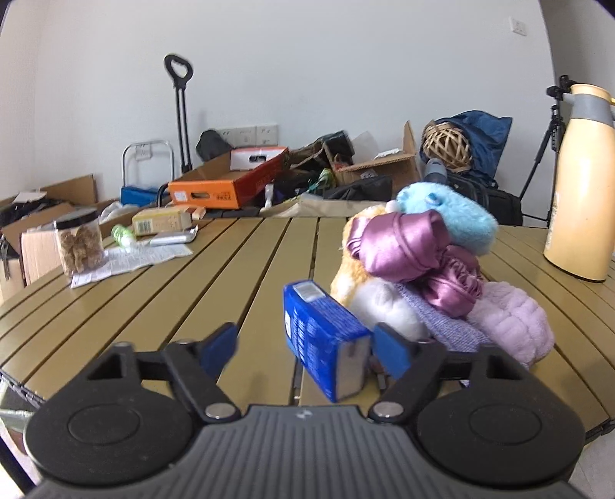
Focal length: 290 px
Question: Please, the length of the small blue carton at (x=325, y=336)?
Answer: about 3.3in

Question: What is the distance between the camera and the jar at (x=77, y=231)?
Answer: about 13.5in

